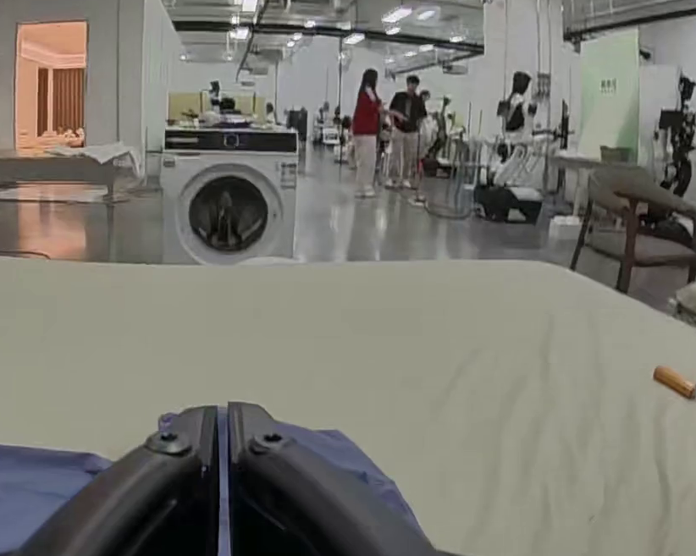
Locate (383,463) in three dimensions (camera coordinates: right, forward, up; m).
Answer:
(0.039, 0.448, -0.177)

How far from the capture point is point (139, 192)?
17.887ft

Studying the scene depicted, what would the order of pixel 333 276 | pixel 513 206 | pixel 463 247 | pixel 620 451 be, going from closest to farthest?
1. pixel 620 451
2. pixel 333 276
3. pixel 463 247
4. pixel 513 206

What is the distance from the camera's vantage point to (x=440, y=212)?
5339mm

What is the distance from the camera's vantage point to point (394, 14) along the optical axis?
7.802m

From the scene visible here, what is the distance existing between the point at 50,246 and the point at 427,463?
327.8cm

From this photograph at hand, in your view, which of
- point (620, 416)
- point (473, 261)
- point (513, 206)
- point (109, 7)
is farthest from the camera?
point (109, 7)

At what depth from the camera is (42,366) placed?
1.674ft

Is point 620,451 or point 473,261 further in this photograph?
point 473,261

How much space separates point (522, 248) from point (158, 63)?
6.031 metres

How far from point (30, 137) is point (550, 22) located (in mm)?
8341

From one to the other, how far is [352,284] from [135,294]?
16.31 inches

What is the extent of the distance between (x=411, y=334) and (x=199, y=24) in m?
7.928

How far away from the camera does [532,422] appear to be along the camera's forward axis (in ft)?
1.728

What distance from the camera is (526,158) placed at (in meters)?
5.026

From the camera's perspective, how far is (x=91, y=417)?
0.442 metres

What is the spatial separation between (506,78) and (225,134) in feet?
19.773

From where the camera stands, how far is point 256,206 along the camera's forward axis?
218.4 centimetres

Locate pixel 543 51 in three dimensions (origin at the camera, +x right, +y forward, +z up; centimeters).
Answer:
(316.8, 657.2, 328.1)

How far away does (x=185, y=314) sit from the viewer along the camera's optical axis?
0.732 m

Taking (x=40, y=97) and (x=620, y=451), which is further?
(x=40, y=97)

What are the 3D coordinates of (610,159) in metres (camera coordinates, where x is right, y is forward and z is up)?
(2.844, 4.631, 1.117)
